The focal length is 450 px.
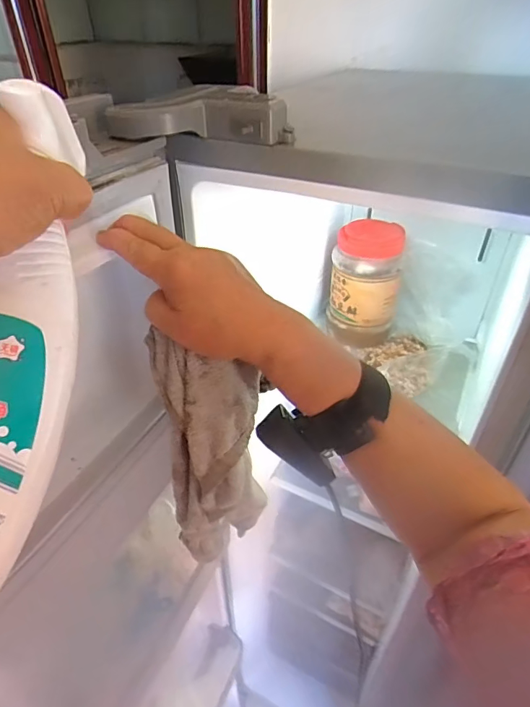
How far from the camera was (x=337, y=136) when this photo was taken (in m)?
0.960

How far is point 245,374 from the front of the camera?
382 millimetres

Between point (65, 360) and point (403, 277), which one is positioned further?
point (403, 277)

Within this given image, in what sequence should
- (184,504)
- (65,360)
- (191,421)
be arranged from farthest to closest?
(184,504) > (191,421) > (65,360)

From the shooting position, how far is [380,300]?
758 mm

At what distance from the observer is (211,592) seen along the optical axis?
3.218 ft

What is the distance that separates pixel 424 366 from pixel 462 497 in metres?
0.485

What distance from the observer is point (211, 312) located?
0.308 m

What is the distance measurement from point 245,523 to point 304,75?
36.38 inches

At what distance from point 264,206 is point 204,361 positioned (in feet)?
2.017

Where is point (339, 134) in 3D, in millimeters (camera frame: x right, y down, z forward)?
(160, -468, 955)

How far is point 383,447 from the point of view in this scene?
12.29 inches

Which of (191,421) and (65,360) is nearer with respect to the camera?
(65,360)

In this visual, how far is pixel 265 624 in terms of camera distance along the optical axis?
1493mm

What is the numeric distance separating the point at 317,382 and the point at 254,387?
0.097 m

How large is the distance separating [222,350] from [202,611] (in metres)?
0.863

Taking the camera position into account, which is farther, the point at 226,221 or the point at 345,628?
the point at 345,628

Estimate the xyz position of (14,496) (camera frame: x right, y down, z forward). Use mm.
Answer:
(-108, 62, 193)

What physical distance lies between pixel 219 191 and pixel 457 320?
54.3 cm

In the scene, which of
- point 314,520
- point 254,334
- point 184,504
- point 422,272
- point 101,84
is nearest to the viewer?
point 254,334

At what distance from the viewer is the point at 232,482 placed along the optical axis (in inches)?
16.12

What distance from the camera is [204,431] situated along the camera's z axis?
1.215ft

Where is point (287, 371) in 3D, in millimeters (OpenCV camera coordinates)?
(16, 13, 309)
